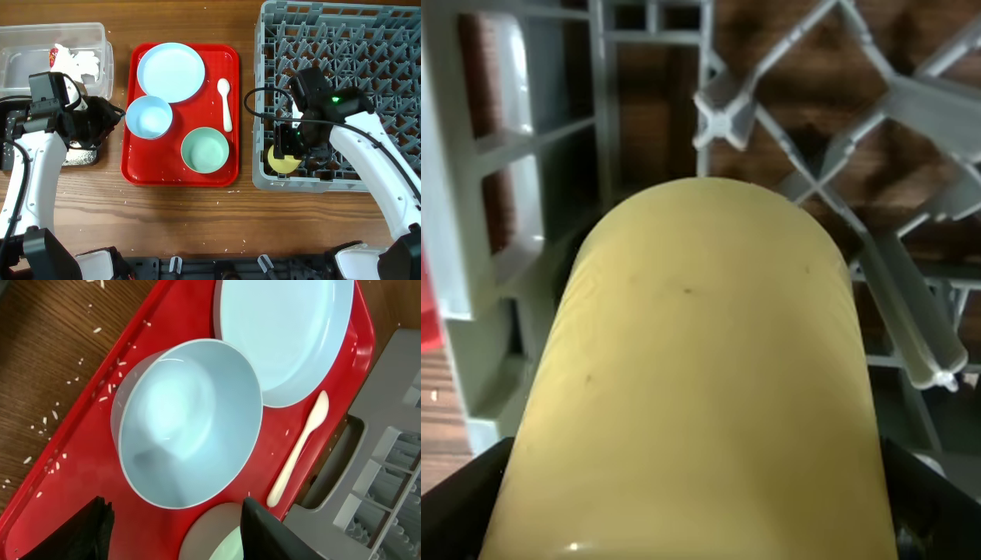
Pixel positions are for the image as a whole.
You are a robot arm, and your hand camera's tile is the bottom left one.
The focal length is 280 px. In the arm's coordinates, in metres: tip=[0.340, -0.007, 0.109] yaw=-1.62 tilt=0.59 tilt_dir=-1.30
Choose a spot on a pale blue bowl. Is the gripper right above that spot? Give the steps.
Pale blue bowl: at (189, 420)
Where the gripper would land: (80, 419)
Offset right in the picture ≈ 0.090 m
Offset up in the picture ≈ -0.015 m
Picture right, in the arm's axes = (cos(yaw), sin(yaw)) = (cos(-1.62), sin(-1.62)) = (-0.049, -0.999)
Picture up, in the arm's axes = (-sin(yaw), cos(yaw)) = (0.999, -0.049)
Move = offset right × picture right + offset up × picture up = 0.090 × (-0.049, -0.999) + (-0.015) × (0.999, -0.049) = (-0.019, -0.089) m
Target = tip + move = (0.340, -0.007) + (-0.019, -0.089) = (0.321, -0.096) m
Length of the move = √((-0.019)² + (-0.089)²) = 0.091 m
Lined up (within 0.02 m)? 0.091 ≥ 0.02, so no
